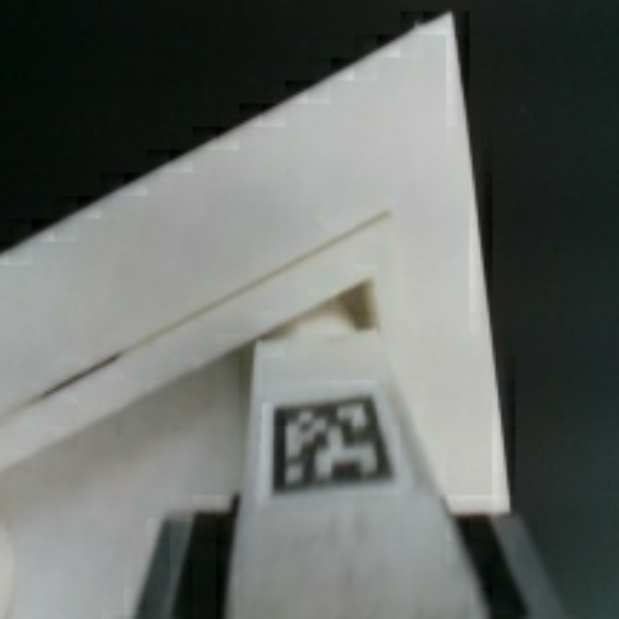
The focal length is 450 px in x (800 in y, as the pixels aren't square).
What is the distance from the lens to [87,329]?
11.0 cm

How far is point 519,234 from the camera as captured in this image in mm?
141

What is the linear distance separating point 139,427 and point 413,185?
0.302 ft

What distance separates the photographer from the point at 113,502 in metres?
0.145

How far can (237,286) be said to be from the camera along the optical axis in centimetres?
11.1

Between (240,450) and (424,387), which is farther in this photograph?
(240,450)

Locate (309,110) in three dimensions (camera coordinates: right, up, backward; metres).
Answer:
(0.000, 0.026, -0.106)

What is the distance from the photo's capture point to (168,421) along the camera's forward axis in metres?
0.142

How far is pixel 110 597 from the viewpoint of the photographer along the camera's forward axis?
0.150 meters

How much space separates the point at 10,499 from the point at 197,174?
92 mm

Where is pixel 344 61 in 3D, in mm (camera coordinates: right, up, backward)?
(10, 40, -131)

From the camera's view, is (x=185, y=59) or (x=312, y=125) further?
(x=185, y=59)

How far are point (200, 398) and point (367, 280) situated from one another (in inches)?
2.35

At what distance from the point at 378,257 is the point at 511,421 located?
0.068 m

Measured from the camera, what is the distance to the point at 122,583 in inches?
5.87

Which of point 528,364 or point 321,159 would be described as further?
point 528,364

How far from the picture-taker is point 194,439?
14.3 cm

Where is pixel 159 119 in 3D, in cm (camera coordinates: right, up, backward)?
(-4.3, 3.1, -13.1)

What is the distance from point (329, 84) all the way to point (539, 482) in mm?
107

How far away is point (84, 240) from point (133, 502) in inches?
2.27

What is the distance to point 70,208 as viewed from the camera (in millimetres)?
133
